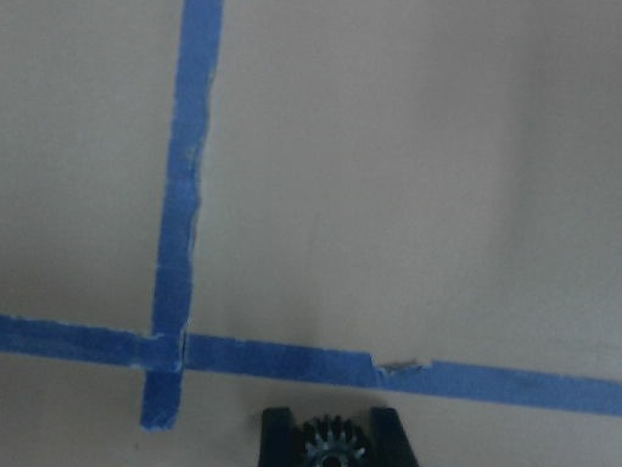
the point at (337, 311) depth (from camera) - 151 millimetres
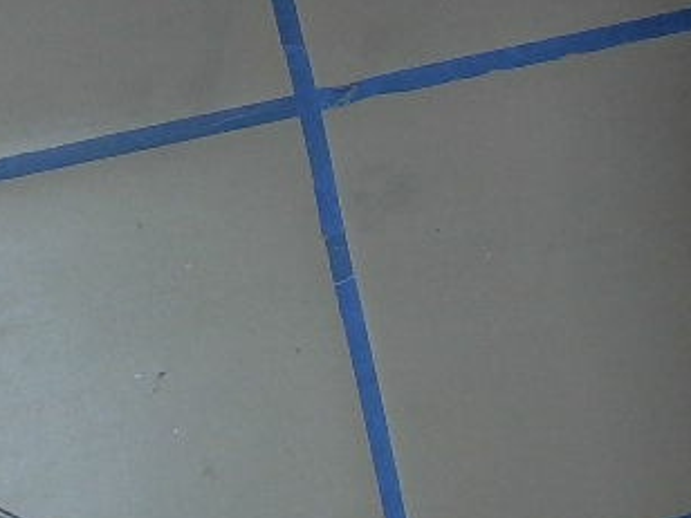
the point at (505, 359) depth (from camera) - 498 millimetres
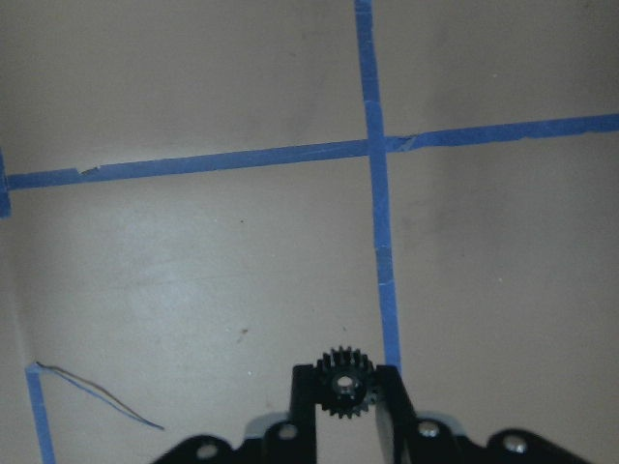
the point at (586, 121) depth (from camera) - 261 millimetres
